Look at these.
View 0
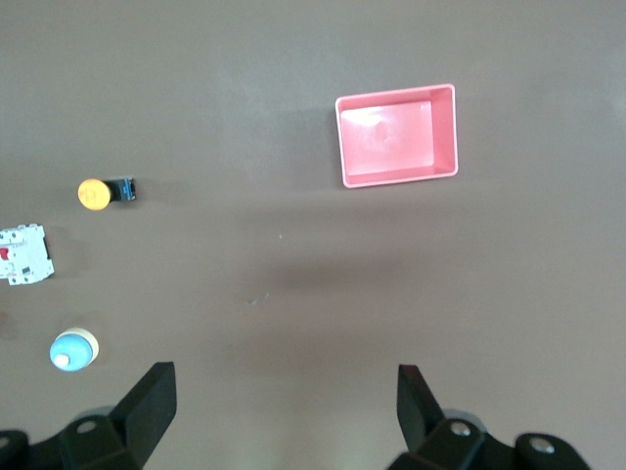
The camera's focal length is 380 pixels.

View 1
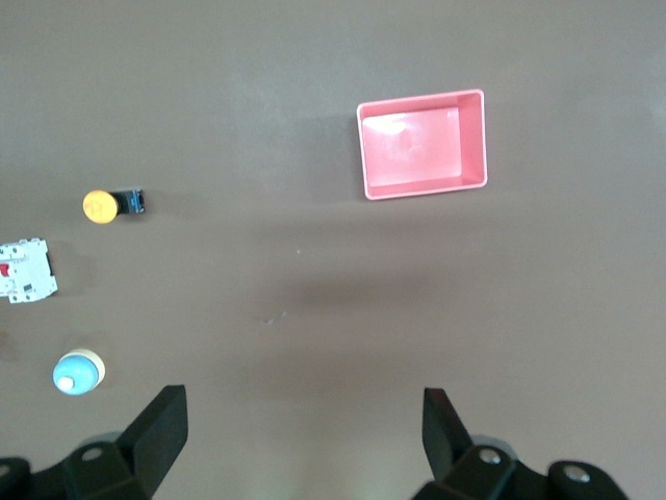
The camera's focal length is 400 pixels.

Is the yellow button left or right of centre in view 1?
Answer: Left
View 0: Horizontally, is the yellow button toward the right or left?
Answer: Left
